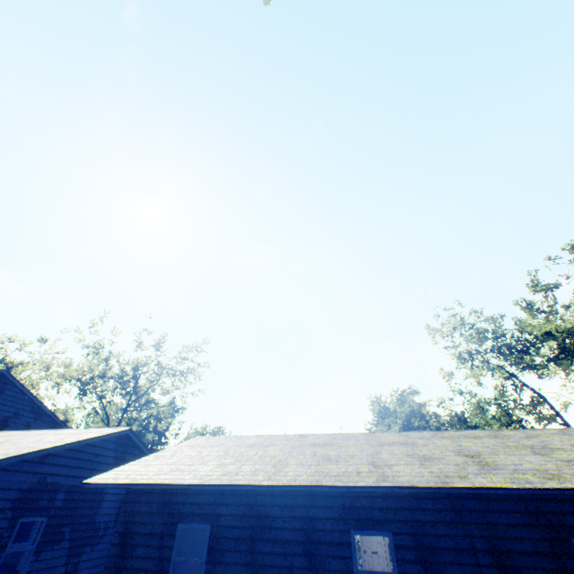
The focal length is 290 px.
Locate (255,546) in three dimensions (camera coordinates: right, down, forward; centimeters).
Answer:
(-87, 706, 780)

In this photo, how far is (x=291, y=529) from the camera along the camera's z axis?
7.84 metres

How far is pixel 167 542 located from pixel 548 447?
39.7 feet

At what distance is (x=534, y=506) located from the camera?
7.06 metres

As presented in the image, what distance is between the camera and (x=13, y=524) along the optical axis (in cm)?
900

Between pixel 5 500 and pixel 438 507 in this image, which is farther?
pixel 5 500

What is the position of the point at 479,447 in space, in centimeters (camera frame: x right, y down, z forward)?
(644, 539, 960)

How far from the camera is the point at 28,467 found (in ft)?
31.5

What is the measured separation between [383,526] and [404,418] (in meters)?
69.9

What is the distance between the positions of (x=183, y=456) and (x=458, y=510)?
910cm

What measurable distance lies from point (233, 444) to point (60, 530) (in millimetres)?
6518

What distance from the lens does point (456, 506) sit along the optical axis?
7375 millimetres

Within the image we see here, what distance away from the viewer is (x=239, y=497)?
8547mm

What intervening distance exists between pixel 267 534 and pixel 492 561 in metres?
5.47

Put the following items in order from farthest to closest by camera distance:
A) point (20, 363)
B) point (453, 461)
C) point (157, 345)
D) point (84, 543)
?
point (20, 363)
point (157, 345)
point (84, 543)
point (453, 461)

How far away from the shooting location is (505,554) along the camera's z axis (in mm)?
6695

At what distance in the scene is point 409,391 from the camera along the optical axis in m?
73.8

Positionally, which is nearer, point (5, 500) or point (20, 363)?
point (5, 500)

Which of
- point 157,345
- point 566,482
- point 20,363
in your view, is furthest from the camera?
point 20,363

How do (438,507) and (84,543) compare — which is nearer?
(438,507)

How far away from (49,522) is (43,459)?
219cm

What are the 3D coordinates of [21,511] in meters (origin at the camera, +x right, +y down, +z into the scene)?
(-8.56, 7.26, 9.27)

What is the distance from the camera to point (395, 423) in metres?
67.6
